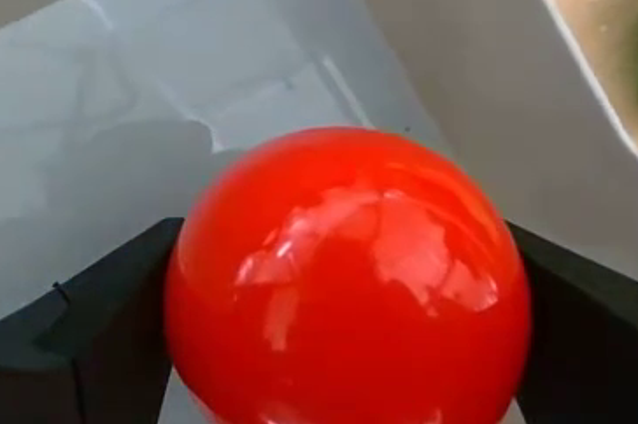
Q1. Along the viewing direction, how far away is the red fruit near (347, 289), in inches? Number only.
A1. 2.7

